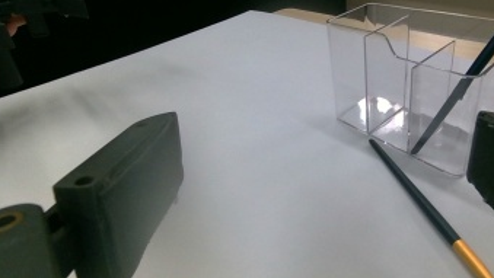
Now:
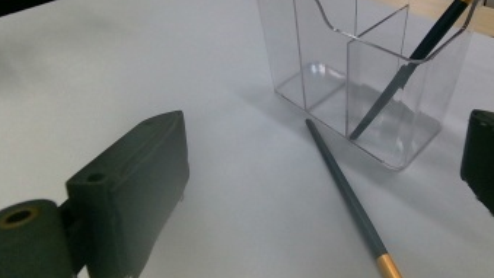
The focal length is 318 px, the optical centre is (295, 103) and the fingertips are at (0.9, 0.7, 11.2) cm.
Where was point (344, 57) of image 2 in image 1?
[408, 81]
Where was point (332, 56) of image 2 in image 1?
[396, 82]
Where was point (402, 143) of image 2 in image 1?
[461, 152]
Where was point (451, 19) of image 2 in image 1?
out of view
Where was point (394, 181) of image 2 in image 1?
[456, 186]
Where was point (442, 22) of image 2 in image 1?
[488, 48]
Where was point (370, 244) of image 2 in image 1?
[444, 233]
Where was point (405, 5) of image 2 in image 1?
[452, 41]
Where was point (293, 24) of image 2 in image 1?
[362, 57]
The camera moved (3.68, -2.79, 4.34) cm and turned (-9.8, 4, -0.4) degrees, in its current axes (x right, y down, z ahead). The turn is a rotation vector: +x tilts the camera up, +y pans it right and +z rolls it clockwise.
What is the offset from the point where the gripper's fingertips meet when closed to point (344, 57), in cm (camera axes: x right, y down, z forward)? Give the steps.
Match in image 1: (408, 81)
Lens distortion: small
With the camera's turn undone = (408, 81) rotated by (9.8, -4, 0.4) degrees = (386, 27)
Disparity in x = 386 - 344 = 42 px
Pixels from centre = 386 - 295 = 91 px
Depth = (focal length × move right - pixels from centre × move ahead) / disparity = (318 × 3.68 - 91 × 4.34) / 42 = (1170.24 - 394.94) / 42 = 775.3 / 42 = 18.5 cm
Right of the camera = (x - centre x) × depth / focal length = (344 - 295) × 18.5 / 318 = 2.9 cm
Down from the camera = (y - centre y) × depth / focal length = (57 - 103) × 18.5 / 318 = -2.7 cm
Offset = (right, down, depth) - fingertips = (2.9, -2.7, 18.5) - (0.9, 0.7, 11.2) = (2.0, -3.4, 7.3) cm
Would the fingertips close on that exact spot? no
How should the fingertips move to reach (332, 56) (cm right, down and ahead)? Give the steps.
Match in image 1: (396, 82)
Lens distortion: small
With the camera's turn undone = (396, 82) rotated by (9.8, -4, 0.4) degrees = (375, 28)
Disparity in x = 375 - 332 = 43 px
Pixels from centre = 375 - 295 = 80 px
Depth = (focal length × move right - pixels from centre × move ahead) / disparity = (318 × 3.68 - 80 × 4.34) / 43 = (1170.24 - 347.2) / 43 = 823.04 / 43 = 19.1 cm
Right of the camera = (x - centre x) × depth / focal length = (332 - 295) × 19.1 / 318 = 2.2 cm
Down from the camera = (y - centre y) × depth / focal length = (56 - 103) × 19.1 / 318 = -2.8 cm
Offset = (right, down, depth) - fingertips = (2.2, -2.8, 19.1) - (0.9, 0.7, 11.2) = (1.3, -3.5, 7.9) cm
Would the fingertips close on that exact spot? no
